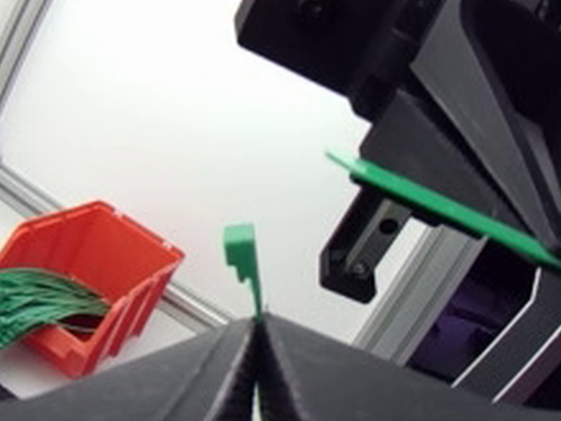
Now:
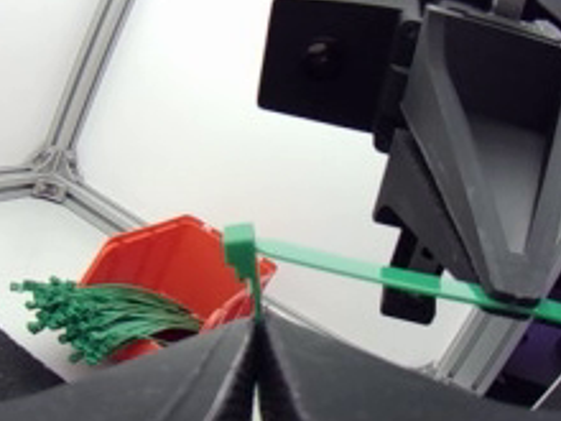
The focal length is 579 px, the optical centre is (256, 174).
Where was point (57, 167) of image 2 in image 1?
out of view
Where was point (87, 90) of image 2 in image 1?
[9, 71]
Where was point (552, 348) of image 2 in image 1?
[464, 340]
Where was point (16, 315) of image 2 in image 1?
out of view
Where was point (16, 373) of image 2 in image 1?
out of view
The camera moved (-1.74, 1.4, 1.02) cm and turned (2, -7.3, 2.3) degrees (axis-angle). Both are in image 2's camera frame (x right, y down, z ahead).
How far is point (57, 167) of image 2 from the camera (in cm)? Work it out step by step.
In image 1: out of view, so can't triangulate
Depth by eye ≈ 92.3 cm
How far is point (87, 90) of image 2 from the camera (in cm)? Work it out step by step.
In image 1: (9, 71)
Lens distortion: too large to triangulate
Depth by eye ≈ 90.8 cm
